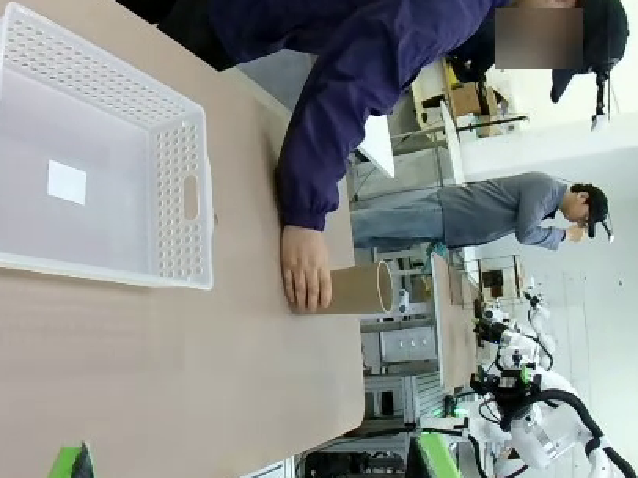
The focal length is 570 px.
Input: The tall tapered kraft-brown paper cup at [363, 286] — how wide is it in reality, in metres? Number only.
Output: 0.099
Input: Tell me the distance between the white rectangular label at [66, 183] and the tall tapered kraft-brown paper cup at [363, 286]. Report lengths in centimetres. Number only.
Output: 52.4
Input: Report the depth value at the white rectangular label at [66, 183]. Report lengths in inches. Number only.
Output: 21.1
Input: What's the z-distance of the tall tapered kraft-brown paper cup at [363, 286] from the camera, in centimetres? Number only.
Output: 89.2
